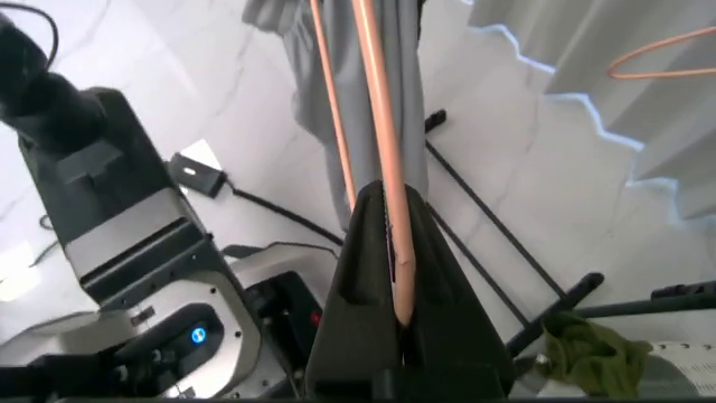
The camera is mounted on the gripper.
Query: Tell me the distance from the viewpoint to the point at (515, 113). (in cm) Leave out the unit.
Result: 128.3
Query: Need depth of the point at (511, 270) from the camera. (in cm) Leave out the unit.
Result: 109.9
Query: Can you measure the point at (511, 270) to the point at (515, 113)? (in cm) Leave out the unit.
Result: 56.4
Query: Q: distance between the point at (118, 83) and the point at (220, 194)? (in cm) Leave out the unit.
Result: 69.0
Query: What's the z-distance of the point at (128, 381) from the camera? (in cm) Leave out the unit.
Result: 37.3
